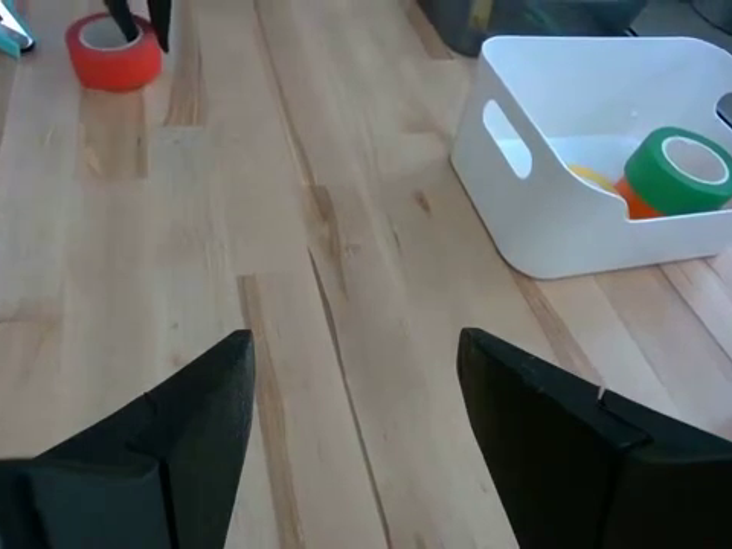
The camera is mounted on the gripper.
**If something is placed just right of the red tape roll seen at 116,63 in the picture, is it on the side of the red tape roll seen at 116,63 that faces the green tape roll seen at 685,176?
[a] yes
[b] no**
a

**If a card slides sideways across the lens and the red tape roll seen at 116,63 is still visible after the green tape roll seen at 685,176 is hidden, which side did the card come from, right or left?
[a] right
[b] left**
a

**Would taping a card over the left half of the image leave the white bin seen at 587,92 mostly uncovered?
[a] yes
[b] no**
a

